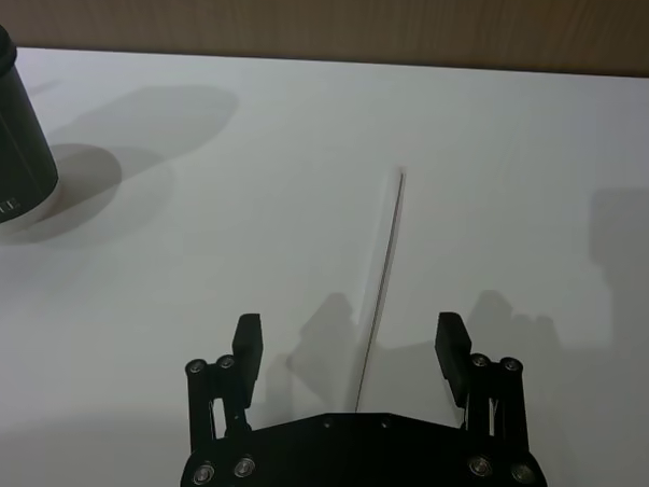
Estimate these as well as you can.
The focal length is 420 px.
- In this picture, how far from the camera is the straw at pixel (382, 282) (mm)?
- 233 mm
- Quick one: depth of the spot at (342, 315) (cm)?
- 21.9 cm
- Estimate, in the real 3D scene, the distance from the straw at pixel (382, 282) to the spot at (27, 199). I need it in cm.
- 20.6 cm
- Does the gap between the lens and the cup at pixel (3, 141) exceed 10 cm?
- Yes
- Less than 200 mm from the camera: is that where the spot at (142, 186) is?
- No
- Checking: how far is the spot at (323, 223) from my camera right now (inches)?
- 10.3 in
